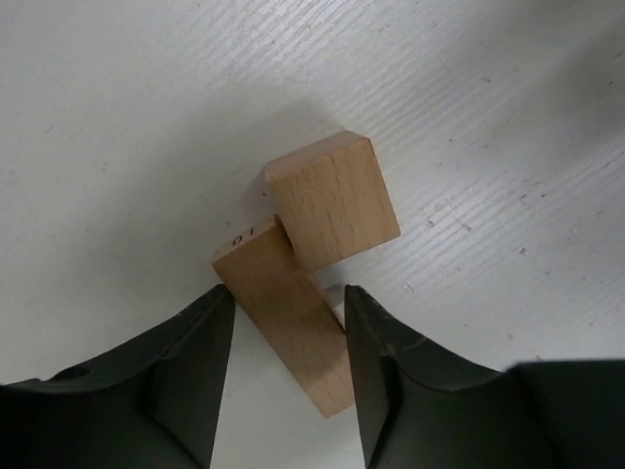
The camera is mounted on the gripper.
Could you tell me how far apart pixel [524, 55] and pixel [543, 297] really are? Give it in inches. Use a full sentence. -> Pixel [543, 297] lies at a distance from pixel [524, 55] of about 3.5 inches.
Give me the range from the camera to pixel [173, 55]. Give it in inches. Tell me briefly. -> Measured from the camera, pixel [173, 55] is 4.9 inches away.
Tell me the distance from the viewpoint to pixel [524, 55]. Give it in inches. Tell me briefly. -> Along the camera's viewing axis, pixel [524, 55] is 5.4 inches out.
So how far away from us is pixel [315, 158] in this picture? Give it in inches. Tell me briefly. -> In camera coordinates, pixel [315, 158] has a depth of 4.3 inches.
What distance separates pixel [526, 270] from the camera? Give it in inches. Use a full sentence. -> The distance between the camera and pixel [526, 270] comes out to 6.3 inches.
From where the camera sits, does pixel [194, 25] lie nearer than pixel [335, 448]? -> Yes.
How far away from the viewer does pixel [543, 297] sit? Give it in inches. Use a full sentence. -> From where the picture was taken, pixel [543, 297] is about 6.5 inches away.
